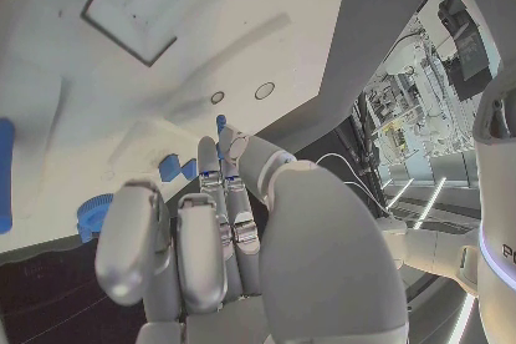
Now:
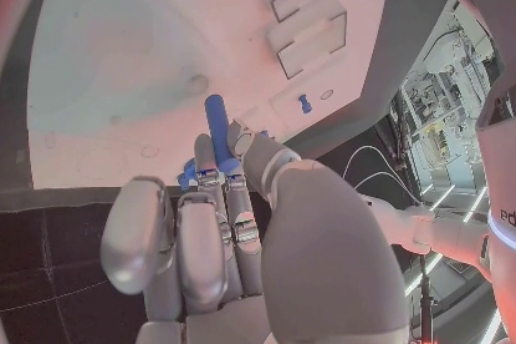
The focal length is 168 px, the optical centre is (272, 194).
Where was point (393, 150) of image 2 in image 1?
[356, 153]
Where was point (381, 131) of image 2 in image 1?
[342, 134]
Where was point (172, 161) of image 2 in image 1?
[58, 212]
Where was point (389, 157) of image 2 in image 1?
[353, 162]
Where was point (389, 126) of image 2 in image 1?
[352, 128]
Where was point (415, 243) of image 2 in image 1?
hidden
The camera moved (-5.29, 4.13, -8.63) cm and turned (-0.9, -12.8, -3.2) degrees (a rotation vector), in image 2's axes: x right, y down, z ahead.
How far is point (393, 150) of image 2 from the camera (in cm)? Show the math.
Match in image 1: (356, 153)
Lens distortion: too large to triangulate
Depth by eye ~ 66.0 cm
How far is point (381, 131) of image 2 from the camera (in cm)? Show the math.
Match in image 1: (342, 134)
Lens distortion: too large to triangulate
Depth by eye ~ 67.5 cm
